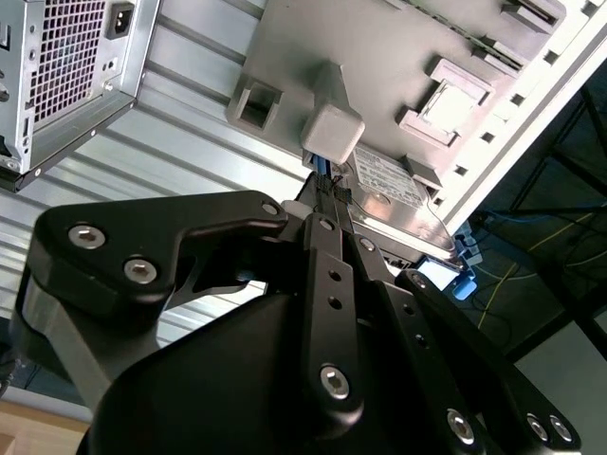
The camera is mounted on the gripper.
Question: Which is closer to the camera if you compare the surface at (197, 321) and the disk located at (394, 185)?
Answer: The nearer one is the disk located at (394, 185).

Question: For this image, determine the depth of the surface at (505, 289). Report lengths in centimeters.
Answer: Maybe 149.5cm.

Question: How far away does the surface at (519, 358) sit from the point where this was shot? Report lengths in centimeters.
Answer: Its depth is about 171.6cm.

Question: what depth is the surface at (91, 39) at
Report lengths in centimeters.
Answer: About 24.5cm from the camera.

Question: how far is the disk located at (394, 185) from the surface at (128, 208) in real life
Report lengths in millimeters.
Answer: Around 241mm, point to point.

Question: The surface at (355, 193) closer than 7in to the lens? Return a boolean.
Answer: False

